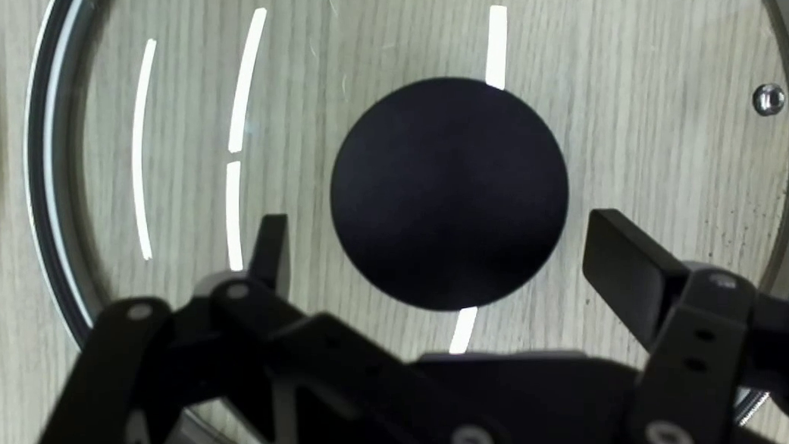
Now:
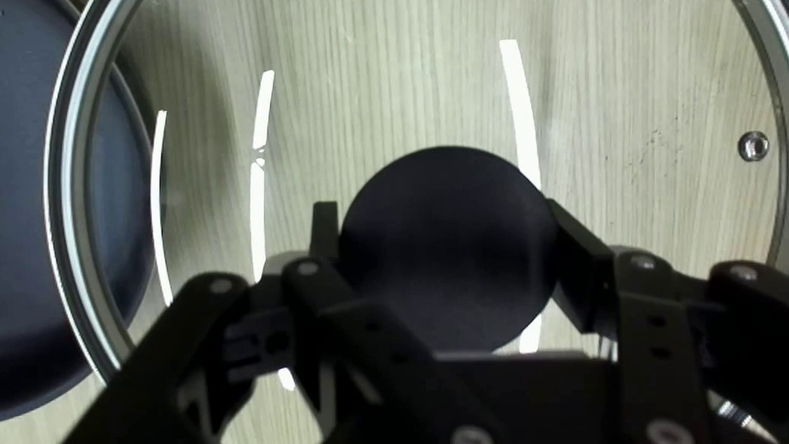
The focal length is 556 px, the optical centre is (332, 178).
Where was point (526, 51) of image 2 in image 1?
hidden
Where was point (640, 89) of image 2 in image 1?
[656, 180]
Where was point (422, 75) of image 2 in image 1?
[304, 103]
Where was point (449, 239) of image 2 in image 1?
moved
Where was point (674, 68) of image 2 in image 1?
[713, 155]
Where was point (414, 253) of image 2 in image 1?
moved
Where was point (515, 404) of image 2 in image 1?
on the gripper
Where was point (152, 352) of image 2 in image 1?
on the gripper
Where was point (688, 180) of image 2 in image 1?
hidden
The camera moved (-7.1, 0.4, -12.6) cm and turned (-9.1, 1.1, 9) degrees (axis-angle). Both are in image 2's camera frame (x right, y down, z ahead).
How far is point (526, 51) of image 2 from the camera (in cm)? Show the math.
Same point in image 1: hidden, so can't triangulate
Depth ≈ 31.2 cm
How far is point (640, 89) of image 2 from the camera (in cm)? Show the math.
Same point in image 1: (656, 180)
Lens distortion: small
Corrected for the turn = (656, 180) rotated by (9.1, -1.1, -9) degrees = (637, 41)
Disparity in y = 41 − 89 = -48 px
Pixels from centre = 41 − 178 = -137 px
Depth = (focal length × move down − pixels from centre × move ahead) ÷ disparity = (556 × 0.4 − (-137) × (-12.6)) ÷ (-48) = (222.4 − 1726.2) ÷ (-48) = -1503.8 ÷ (-48) = 31.3 cm
